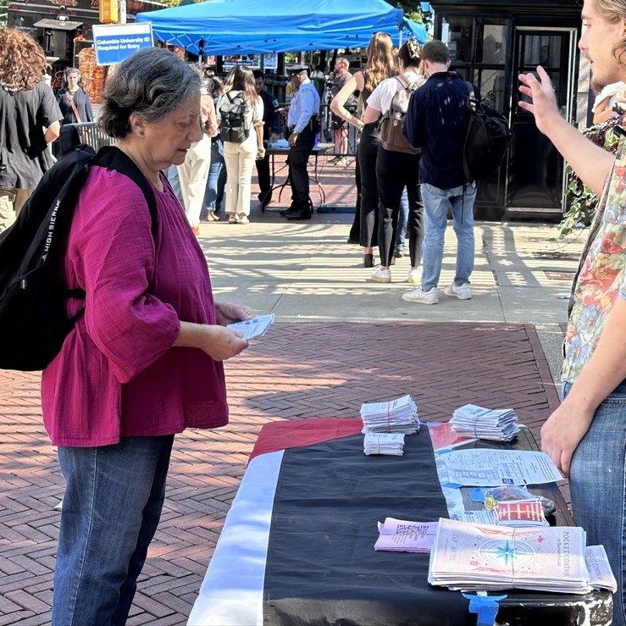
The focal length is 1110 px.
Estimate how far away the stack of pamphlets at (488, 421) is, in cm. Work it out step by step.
Edges: (449, 420), (519, 428)
True size ≈ 21.6 cm
Apparent size = √((519 − 449)² + (428 − 420)²) = 70 px
Distance = focal length × true size / apparent size = 1110 × 21.6 / 70 = 342.5 cm
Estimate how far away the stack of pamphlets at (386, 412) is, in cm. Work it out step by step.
Edges: (360, 415), (418, 415)
True size ≈ 17.9 cm
Apparent size = 418 − 360 = 58 px
Distance = focal length × true size / apparent size = 1110 × 17.9 / 58 = 342.6 cm
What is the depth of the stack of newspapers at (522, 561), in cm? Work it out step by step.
Edges: (429, 552), (609, 564)
True size ≈ 36.6 cm
Apparent size = √((609 − 429)² + (564 − 552)²) = 180 px
Distance = focal length × true size / apparent size = 1110 × 36.6 / 180 = 225.7 cm
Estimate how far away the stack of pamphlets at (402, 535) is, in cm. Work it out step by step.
Edges: (377, 528), (435, 535)
True size ≈ 13.2 cm
Apparent size = √((435 − 377)² + (535 − 528)²) = 58 px
Distance = focal length × true size / apparent size = 1110 × 13.2 / 58 = 252.6 cm
